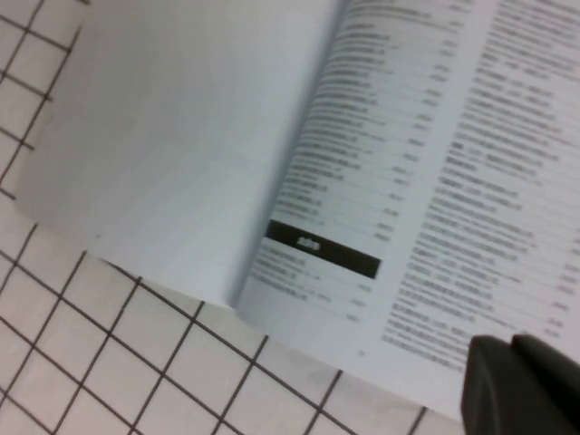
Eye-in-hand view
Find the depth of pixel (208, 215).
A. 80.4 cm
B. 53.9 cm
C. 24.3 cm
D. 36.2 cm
D.
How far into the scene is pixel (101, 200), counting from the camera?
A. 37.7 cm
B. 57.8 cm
A.
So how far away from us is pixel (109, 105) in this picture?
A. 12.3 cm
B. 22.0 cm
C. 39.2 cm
C.
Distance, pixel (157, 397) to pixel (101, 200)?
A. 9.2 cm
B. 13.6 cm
B.
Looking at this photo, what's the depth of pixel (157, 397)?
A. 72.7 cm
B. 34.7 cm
B.
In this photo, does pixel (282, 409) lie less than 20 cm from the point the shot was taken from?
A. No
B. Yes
A.
